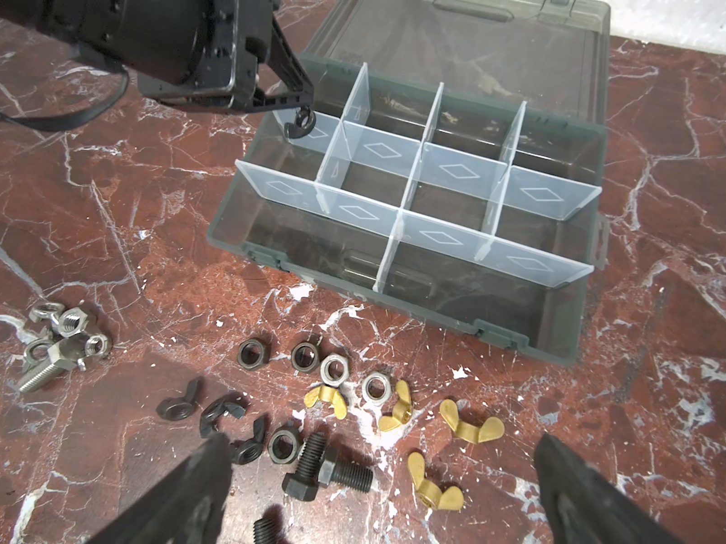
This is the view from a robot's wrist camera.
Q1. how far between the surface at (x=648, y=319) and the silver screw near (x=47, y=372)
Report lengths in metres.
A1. 0.521 metres

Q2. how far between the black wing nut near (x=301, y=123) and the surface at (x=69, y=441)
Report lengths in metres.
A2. 0.324 metres

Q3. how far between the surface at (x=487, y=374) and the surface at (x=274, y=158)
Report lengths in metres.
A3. 0.278 metres

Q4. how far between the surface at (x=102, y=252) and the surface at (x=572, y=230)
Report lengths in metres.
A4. 0.446 metres

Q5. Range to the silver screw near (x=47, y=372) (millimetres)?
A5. 277 millimetres

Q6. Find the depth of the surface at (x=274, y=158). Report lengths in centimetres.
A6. 31.7 centimetres

